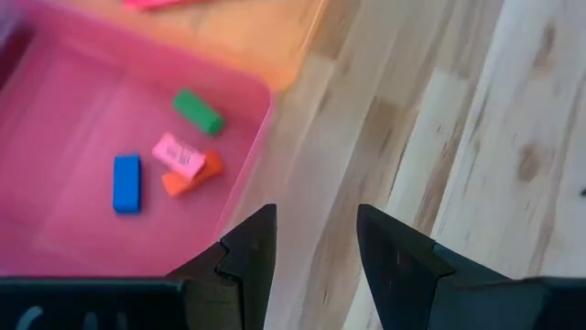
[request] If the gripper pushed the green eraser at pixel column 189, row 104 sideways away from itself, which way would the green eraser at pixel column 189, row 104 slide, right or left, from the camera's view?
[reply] Left.
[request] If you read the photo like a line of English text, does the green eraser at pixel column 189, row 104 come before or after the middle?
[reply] Before.
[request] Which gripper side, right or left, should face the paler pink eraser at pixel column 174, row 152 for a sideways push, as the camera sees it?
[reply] Left.
